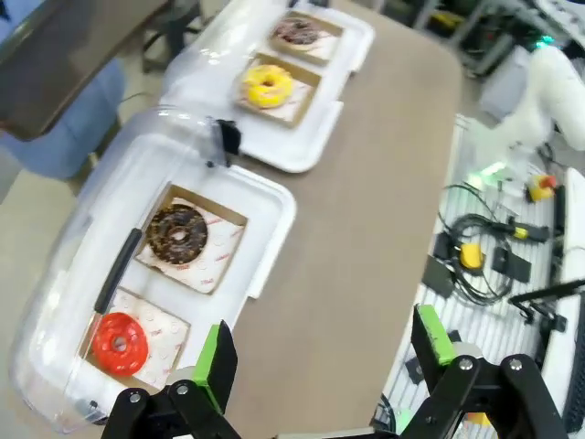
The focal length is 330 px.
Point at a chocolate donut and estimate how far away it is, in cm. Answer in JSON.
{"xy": [177, 229], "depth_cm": 47.5}
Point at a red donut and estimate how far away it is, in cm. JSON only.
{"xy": [121, 345], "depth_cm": 41.4}
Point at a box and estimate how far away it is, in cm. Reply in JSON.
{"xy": [289, 114], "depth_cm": 58.7}
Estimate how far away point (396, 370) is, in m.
0.63
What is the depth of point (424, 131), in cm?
64.2
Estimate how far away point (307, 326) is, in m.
0.49
